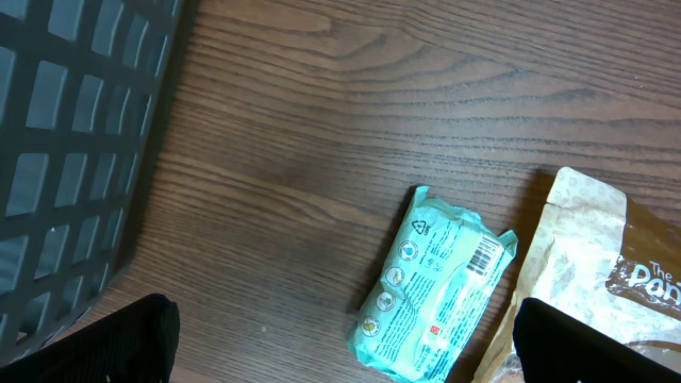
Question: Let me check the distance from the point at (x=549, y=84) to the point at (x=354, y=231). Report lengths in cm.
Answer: 16.9

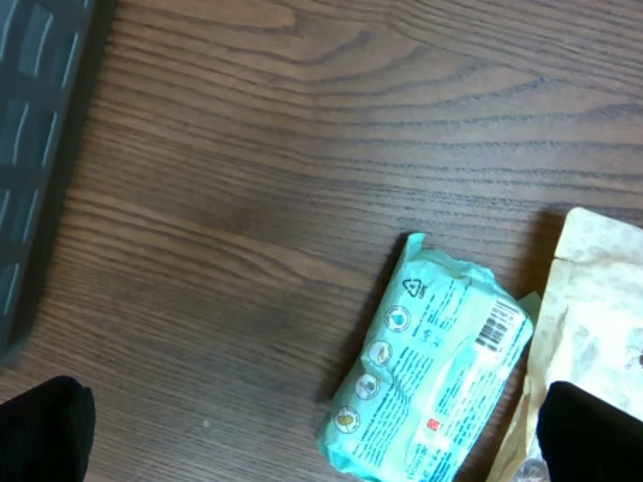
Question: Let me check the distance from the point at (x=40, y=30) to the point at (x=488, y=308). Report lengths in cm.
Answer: 22.9

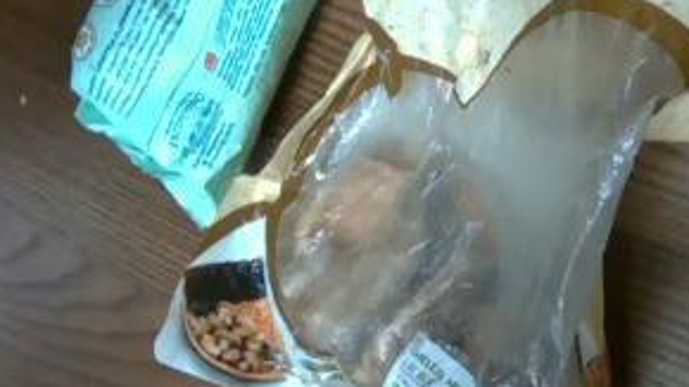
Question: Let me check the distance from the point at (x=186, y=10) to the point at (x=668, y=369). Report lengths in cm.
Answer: 17.9

